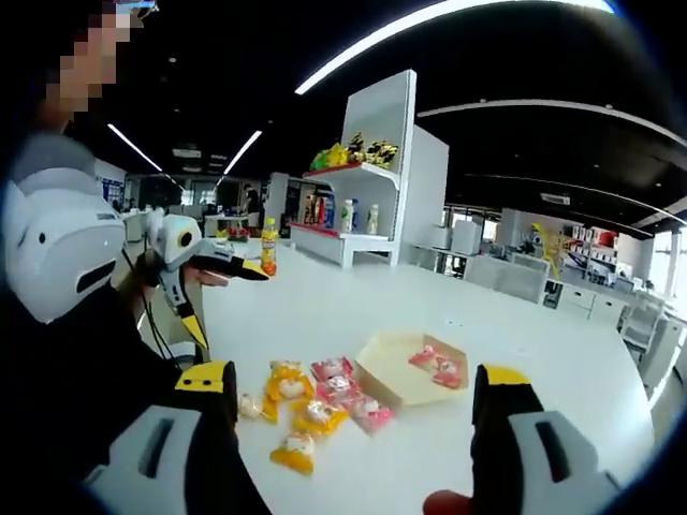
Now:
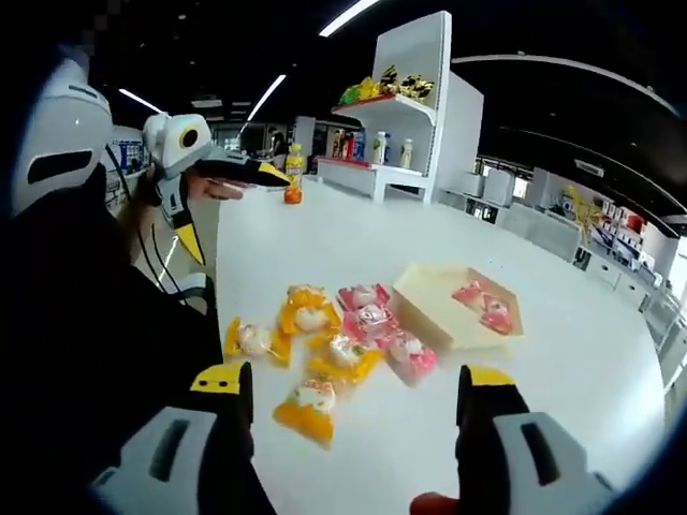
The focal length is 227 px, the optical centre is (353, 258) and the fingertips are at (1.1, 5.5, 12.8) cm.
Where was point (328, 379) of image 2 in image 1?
[307, 432]
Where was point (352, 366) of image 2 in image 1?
[324, 422]
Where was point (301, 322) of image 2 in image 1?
[283, 391]
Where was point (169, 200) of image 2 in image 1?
[171, 290]
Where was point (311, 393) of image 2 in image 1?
[296, 441]
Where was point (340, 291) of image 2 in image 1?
[313, 365]
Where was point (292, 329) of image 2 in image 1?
[277, 397]
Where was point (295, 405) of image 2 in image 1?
[285, 449]
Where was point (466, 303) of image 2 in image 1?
[420, 365]
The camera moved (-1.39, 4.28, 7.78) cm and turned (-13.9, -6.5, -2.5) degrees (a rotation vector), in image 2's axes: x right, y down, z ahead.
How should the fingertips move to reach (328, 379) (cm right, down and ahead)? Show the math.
Same point in image 1: (307, 432)
Lens distortion: too large to triangulate
Depth by eye: about 16.8 cm
Right of the camera: about -2.1 cm
Down from the camera: about 10.1 cm
Offset = (right, down, depth) - fingertips = (-2.1, 10.1, 16.8) - (1.1, 5.5, 12.8) = (-3.2, 4.6, 4.0) cm
Would the fingertips close on that exact spot? no
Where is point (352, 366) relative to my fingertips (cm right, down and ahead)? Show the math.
Same point in image 1: (324, 422)
Lens distortion: too large to triangulate
Depth by eye: about 19.4 cm
Right of the camera: about -0.1 cm
Down from the camera: about 10.1 cm
Offset = (right, down, depth) - fingertips = (-0.1, 10.1, 19.4) - (1.1, 5.5, 12.8) = (-1.2, 4.6, 6.6) cm
Would the fingertips close on that exact spot? no
